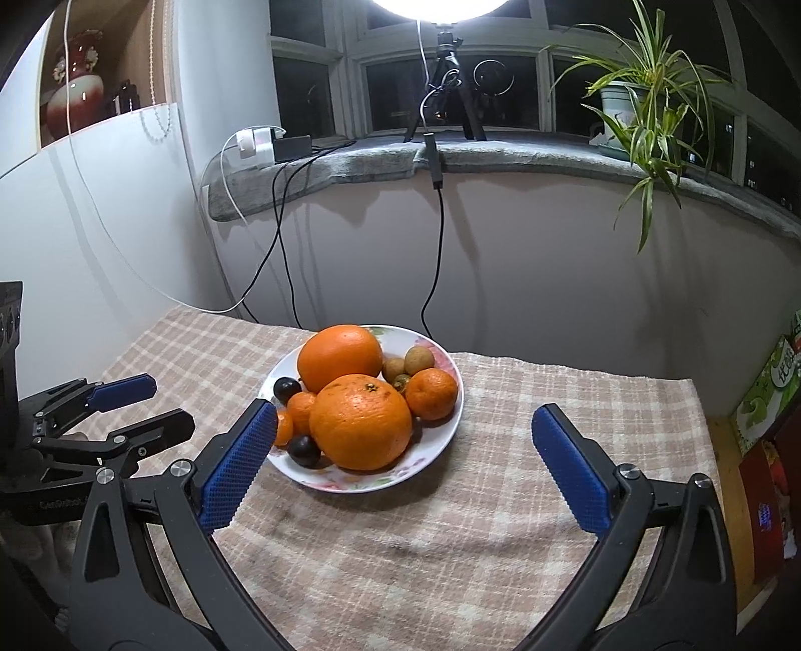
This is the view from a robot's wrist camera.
**Question:** Do you think the smaller orange fruit at (432, 392) is narrow enough for the gripper fingers if they open to 0.07 m? Reply YES or NO.
**Answer:** YES.

**Question:** Toward the smaller orange fruit at (432, 392), how far does the floral plate at (396, 340) need to go in each camera direction: left/right, up/down, forward/back? Use m.
**Answer:** Right: 0.027 m / down: 0.030 m / back: 0.094 m.

**Question:** Where the smaller orange fruit at (432, 392) currently is, that's where the small brown round fruit at (418, 360) should go; what's the move in the camera's left/right, up/down and forward/back directions? Use m.
**Answer:** Right: 0.007 m / down: 0.017 m / back: 0.046 m.

